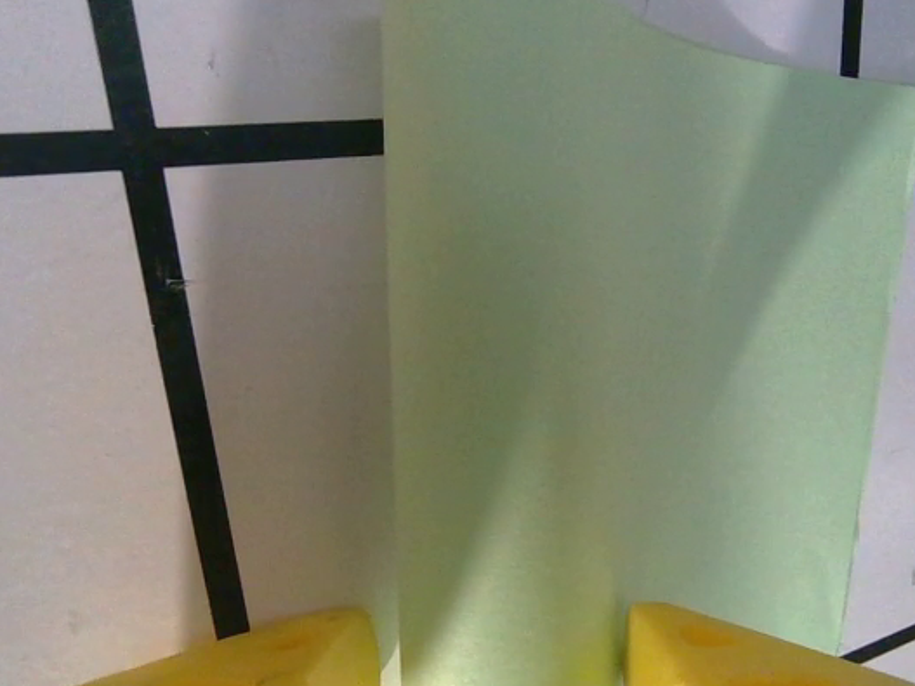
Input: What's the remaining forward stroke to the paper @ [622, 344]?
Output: 0.016 m.
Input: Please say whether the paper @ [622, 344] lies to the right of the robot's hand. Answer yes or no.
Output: Yes.
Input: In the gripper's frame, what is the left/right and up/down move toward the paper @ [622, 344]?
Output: Right: 0.018 m, up: 0.036 m.
